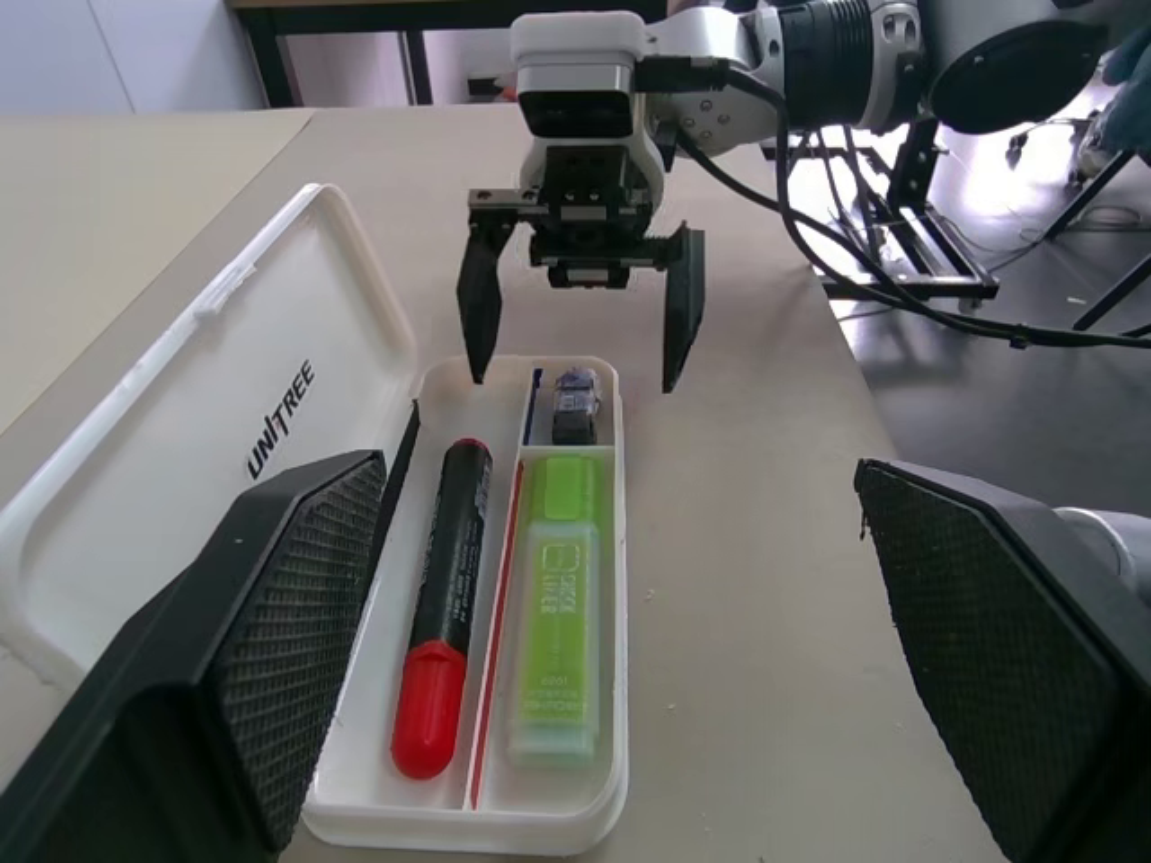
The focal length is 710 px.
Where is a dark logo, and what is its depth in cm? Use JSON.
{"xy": [277, 421], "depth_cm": 21.4}
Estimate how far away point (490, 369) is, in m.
0.32
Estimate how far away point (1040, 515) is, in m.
0.07
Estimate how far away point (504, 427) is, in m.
0.30
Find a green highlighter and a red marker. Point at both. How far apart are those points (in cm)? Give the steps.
Green highlighter: pixel (558, 675), depth: about 19.8 cm
Red marker: pixel (425, 729), depth: about 19.0 cm
Difference in the image plane: about 3.8 cm
Depth difference = 19.8 - 19.0 = 0.8 cm
Straight-line distance = sqrt(difference in the image plane^2 + depth difference^2) = sqrt(3.8^2 + 0.8^2) = 3.9 cm
